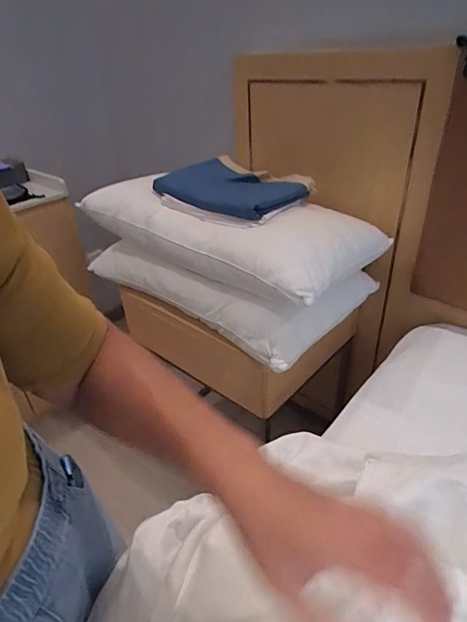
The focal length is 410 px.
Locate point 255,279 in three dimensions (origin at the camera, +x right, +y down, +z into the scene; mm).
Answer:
(42, -61, 792)

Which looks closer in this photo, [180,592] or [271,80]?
[180,592]

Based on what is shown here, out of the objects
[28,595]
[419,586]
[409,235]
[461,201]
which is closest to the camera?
[419,586]

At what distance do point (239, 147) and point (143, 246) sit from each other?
0.471 meters

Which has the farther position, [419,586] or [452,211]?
[452,211]

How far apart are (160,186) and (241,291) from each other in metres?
0.351

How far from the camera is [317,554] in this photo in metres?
0.241

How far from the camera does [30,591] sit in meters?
0.320

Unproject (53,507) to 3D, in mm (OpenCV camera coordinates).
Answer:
(-160, 174, 363)

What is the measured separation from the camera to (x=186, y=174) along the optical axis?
1.060 meters

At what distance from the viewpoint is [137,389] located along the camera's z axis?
0.334m

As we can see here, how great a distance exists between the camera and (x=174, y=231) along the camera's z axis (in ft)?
3.026

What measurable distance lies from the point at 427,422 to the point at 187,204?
688 millimetres

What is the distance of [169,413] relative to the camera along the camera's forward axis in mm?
317

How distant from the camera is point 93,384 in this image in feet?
1.102

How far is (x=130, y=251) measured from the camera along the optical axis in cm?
114.9

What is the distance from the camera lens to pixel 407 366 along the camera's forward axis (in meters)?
0.908

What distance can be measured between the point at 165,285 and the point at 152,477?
706 millimetres

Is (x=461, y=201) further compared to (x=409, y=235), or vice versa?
(x=409, y=235)

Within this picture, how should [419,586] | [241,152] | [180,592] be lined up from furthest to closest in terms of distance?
[241,152] > [180,592] > [419,586]

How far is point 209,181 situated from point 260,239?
29.7 cm

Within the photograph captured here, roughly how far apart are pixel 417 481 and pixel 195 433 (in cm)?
32.1

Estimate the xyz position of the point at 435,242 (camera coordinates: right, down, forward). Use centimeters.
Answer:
(54.2, -18.3, 109.6)
